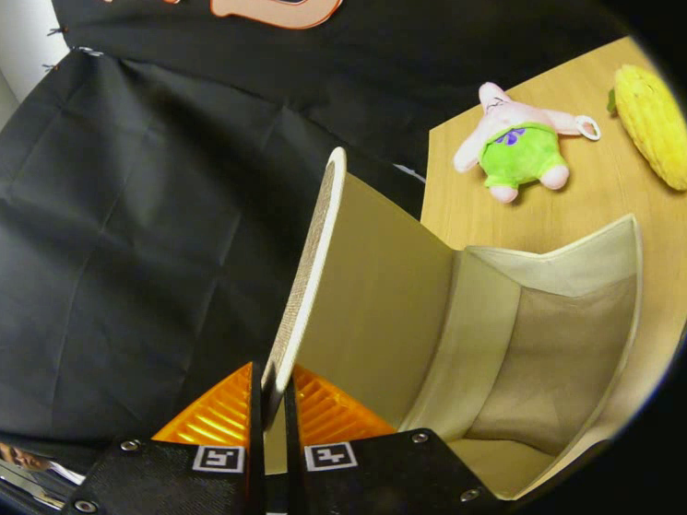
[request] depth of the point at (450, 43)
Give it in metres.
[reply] Estimated at 0.504 metres.
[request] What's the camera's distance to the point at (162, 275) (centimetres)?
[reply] Approximately 71.6 centimetres.
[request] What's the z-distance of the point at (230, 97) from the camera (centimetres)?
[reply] 84.0 centimetres or so.
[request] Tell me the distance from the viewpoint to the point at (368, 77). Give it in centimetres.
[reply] The depth is 72.1 centimetres.
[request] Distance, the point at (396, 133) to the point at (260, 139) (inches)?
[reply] Estimated: 18.3 inches.
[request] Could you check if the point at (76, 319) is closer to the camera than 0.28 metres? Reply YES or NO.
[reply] NO
